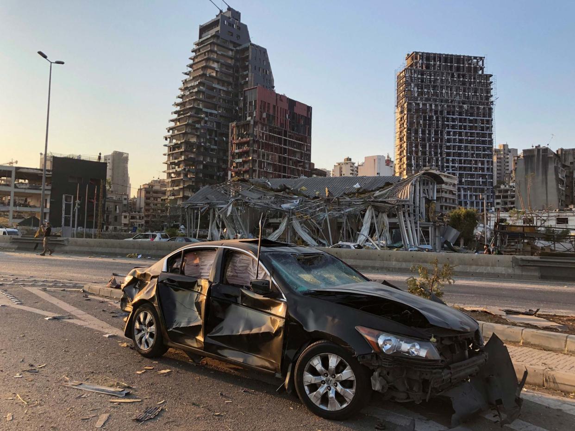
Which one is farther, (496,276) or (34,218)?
(34,218)

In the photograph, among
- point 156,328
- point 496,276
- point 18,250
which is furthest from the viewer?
point 18,250

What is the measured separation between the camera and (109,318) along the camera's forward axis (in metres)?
7.54

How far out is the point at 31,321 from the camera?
7.11 metres

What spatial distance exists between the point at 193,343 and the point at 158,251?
21.4 metres

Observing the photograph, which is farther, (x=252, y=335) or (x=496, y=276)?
(x=496, y=276)

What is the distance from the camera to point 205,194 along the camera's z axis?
49.4 meters

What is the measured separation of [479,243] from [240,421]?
6253 centimetres

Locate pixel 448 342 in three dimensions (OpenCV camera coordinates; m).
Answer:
(1.42, 1.12, 3.73)

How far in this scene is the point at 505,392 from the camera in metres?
3.79

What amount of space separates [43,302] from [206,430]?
7.01 meters

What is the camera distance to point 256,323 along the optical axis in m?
4.27

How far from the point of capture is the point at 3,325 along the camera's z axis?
6777 millimetres

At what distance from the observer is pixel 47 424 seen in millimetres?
3477

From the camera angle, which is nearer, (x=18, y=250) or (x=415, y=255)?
(x=415, y=255)

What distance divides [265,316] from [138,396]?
144 cm

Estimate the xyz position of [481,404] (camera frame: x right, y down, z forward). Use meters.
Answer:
(1.67, 1.63, 3.65)

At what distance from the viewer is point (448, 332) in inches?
147

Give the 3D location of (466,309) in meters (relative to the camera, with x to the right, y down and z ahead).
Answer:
(3.61, 1.89, 8.52)

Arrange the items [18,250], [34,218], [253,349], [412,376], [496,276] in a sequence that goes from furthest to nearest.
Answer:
[34,218]
[18,250]
[496,276]
[253,349]
[412,376]

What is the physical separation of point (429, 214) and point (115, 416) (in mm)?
46620

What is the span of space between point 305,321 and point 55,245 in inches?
1088

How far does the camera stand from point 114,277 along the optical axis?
422 inches
